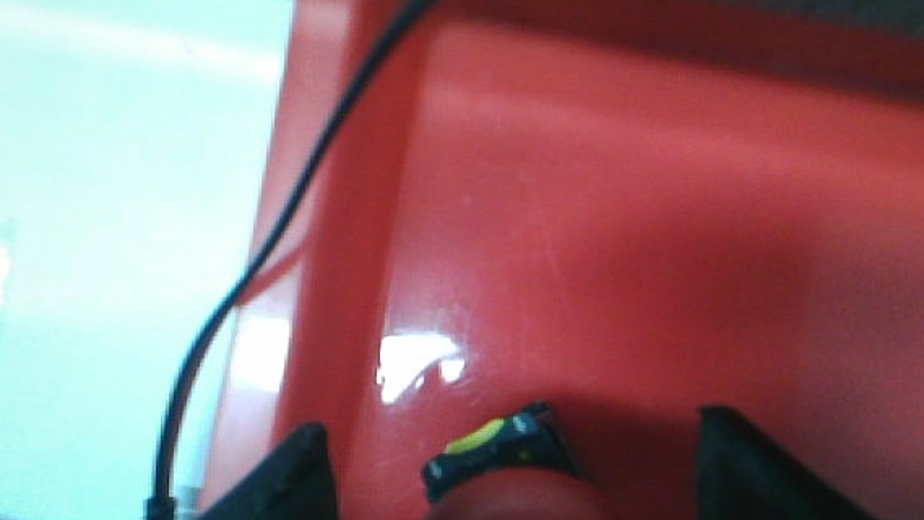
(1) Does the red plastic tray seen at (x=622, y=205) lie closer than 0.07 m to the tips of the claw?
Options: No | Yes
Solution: No
